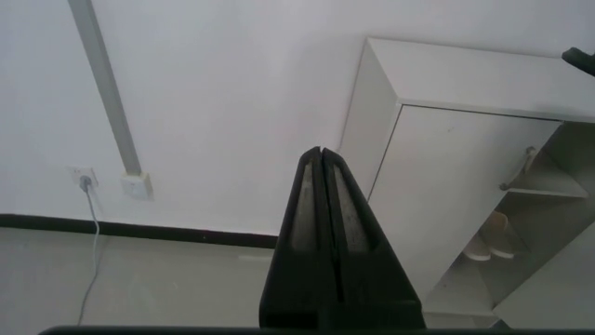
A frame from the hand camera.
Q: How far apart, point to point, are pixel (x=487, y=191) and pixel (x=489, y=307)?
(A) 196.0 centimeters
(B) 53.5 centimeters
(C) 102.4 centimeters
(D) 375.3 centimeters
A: B
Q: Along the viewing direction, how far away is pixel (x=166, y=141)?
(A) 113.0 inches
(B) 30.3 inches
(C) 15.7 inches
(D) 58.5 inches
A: B
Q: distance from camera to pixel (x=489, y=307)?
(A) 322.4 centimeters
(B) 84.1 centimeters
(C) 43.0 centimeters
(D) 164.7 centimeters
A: B
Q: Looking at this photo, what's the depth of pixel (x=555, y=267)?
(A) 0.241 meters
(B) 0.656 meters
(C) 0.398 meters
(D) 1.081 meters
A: B
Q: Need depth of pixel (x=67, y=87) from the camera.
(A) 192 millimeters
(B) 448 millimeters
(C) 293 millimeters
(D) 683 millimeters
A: D
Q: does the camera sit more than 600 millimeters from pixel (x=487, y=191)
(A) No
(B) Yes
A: A
